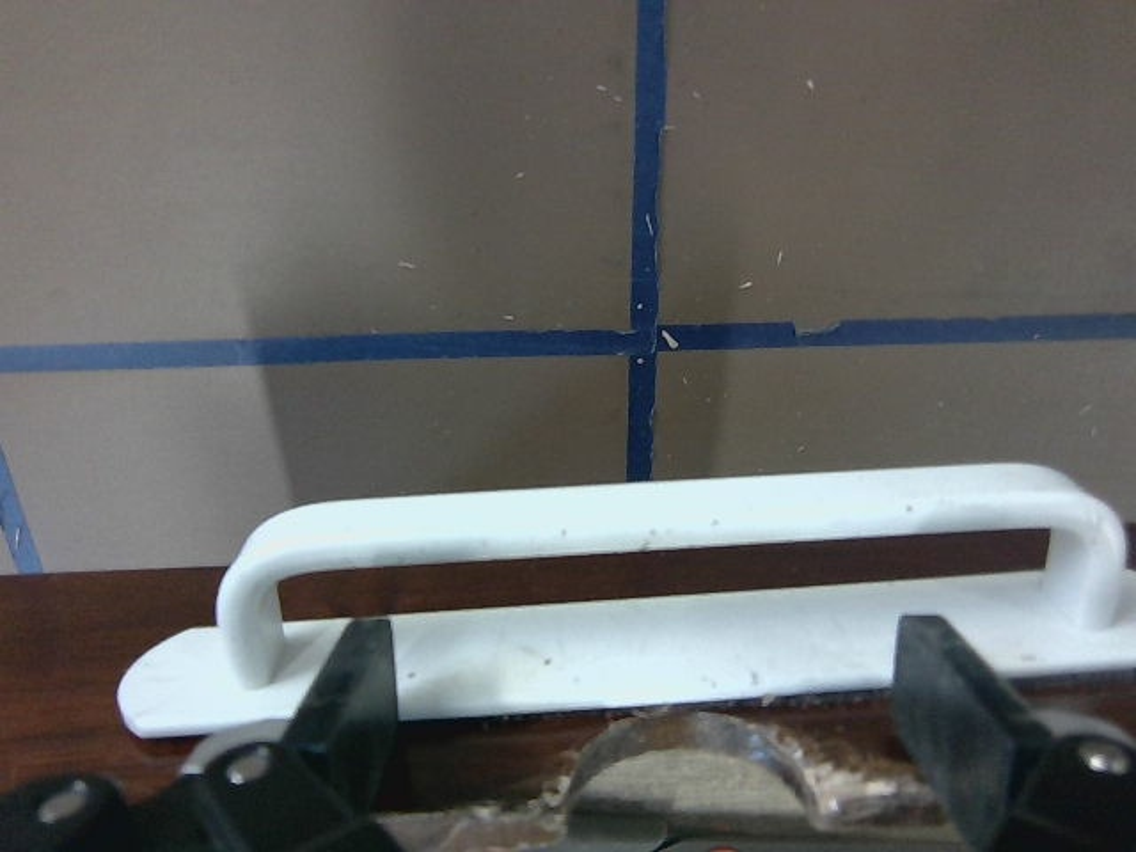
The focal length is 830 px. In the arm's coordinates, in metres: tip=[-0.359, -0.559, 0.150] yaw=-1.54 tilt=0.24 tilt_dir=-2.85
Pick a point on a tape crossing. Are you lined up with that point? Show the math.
Tape crossing: pixel (643, 338)
Where the gripper would land: (595, 351)
Offset right in the image ≈ 0.017 m
Offset up in the image ≈ 0.004 m
Image right, in the arm's axes = (cos(yaw), sin(yaw)) = (cos(-1.54), sin(-1.54)) = (0.031, -1.000)
Image up, in the arm's axes = (-sin(yaw), cos(yaw)) = (1.000, 0.031)
Move = offset right × image right + offset up × image up = 0.017 × (0.031, -1.000) + 0.004 × (1.000, 0.031) = (0.005, -0.017) m
New position = tip + move = (-0.359, -0.559) + (0.005, -0.017) = (-0.354, -0.576) m
Distance to move = √(0.005² + (-0.017)²) = 0.018 m
Lined up (within 0.02 m)? 0.018 < 0.02, so yes
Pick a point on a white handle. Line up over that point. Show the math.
White handle: pixel (657, 513)
Where the gripper would land: (595, 351)
Offset right in the image ≈ 0.003 m
Offset up in the image ≈ 0.024 m (measured parallel to the ground, though from here the point appears below the landing spot)
Image right, in the arm's axes = (cos(yaw), sin(yaw)) = (cos(-1.54), sin(-1.54)) = (0.031, -1.000)
Image up, in the arm's axes = (-sin(yaw), cos(yaw)) = (1.000, 0.031)
Move = offset right × image right + offset up × image up = 0.003 × (0.031, -1.000) + 0.024 × (1.000, 0.031) = (0.024, -0.002) m
New position = tip + move = (-0.359, -0.559) + (0.024, -0.002) = (-0.335, -0.561) m
Distance to move = √(0.024² + (-0.002)²) = 0.024 m
Lined up already (within 0.02 m)? 0.024 ≥ 0.02, so no
